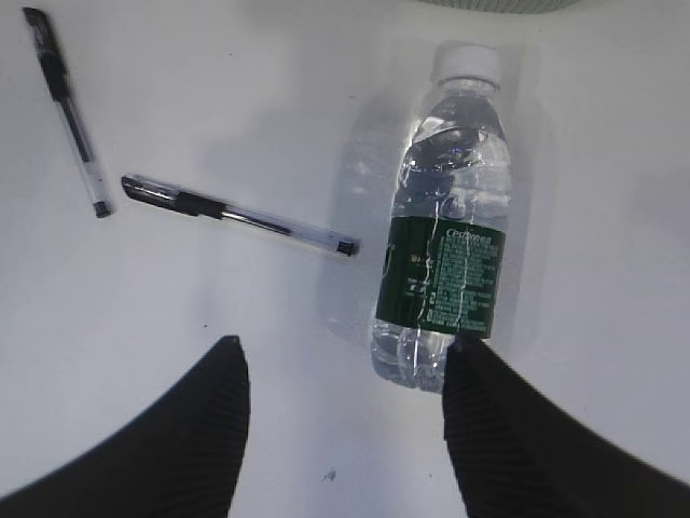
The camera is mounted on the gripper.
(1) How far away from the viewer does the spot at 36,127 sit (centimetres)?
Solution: 35.0
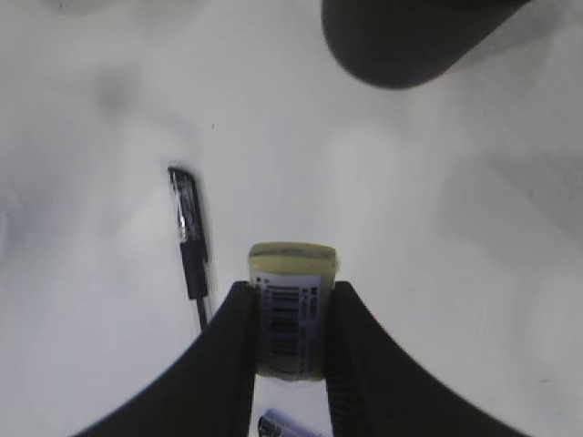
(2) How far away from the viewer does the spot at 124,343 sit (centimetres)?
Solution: 24.1
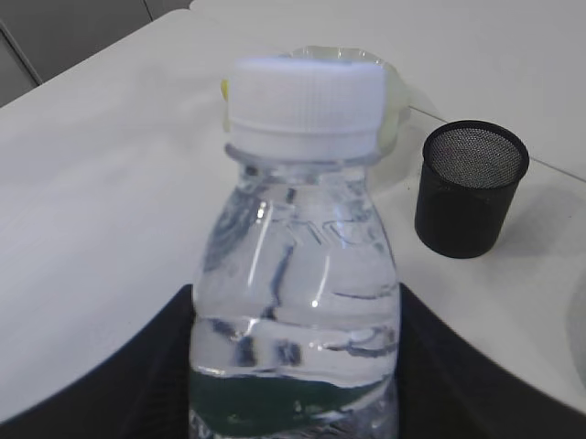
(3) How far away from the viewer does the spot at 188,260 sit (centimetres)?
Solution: 47.9
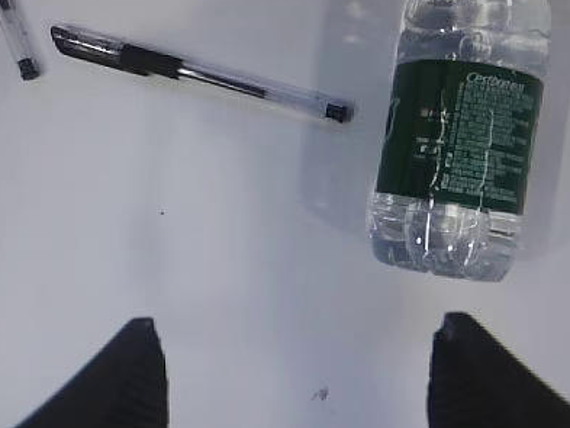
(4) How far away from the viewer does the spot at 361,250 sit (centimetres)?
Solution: 33.2
